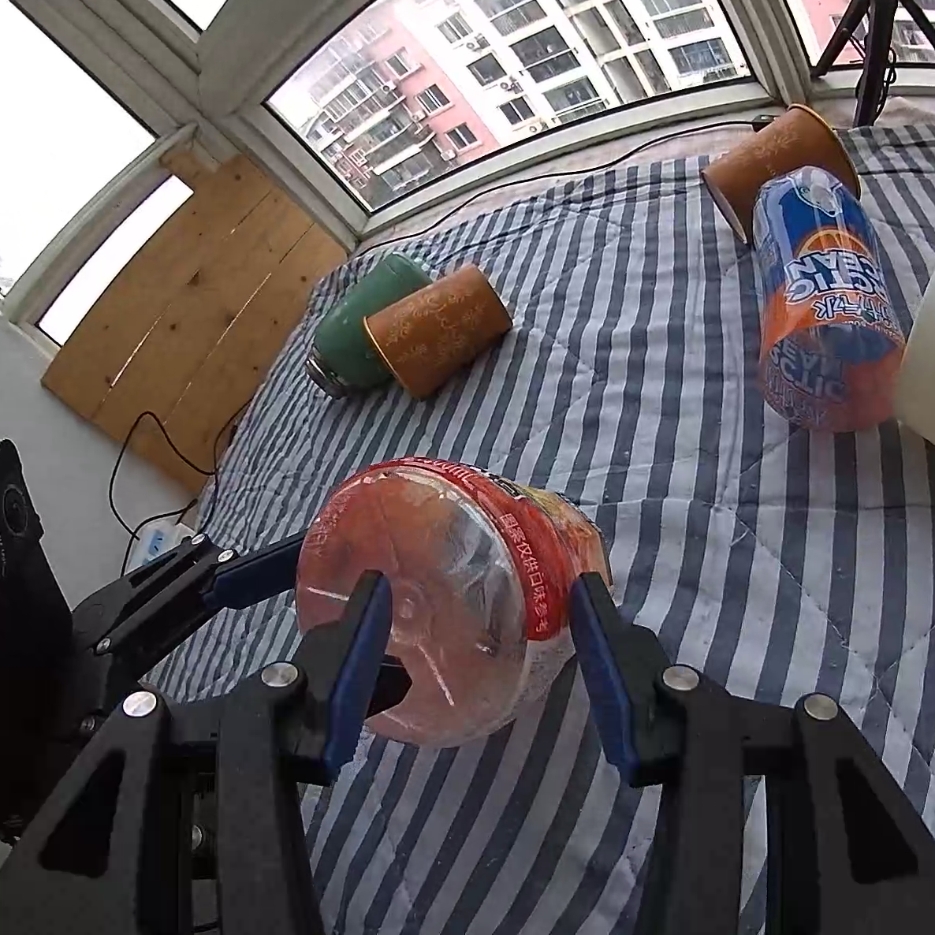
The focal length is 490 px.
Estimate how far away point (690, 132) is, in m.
0.38
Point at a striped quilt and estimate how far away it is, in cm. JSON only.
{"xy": [789, 563], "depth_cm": 15.2}
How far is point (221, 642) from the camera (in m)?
0.34
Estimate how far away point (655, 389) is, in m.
0.23
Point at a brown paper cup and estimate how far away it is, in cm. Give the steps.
Location: (438, 328)
Edges: (387, 363), (494, 290)
Apparent size = √((494 - 387)² + (363 - 290)²) = 130 px
True size ≈ 8.3 cm
Distance from the camera = focal length × true size / apparent size = 490 × 8.3 / 130 = 31.3 cm
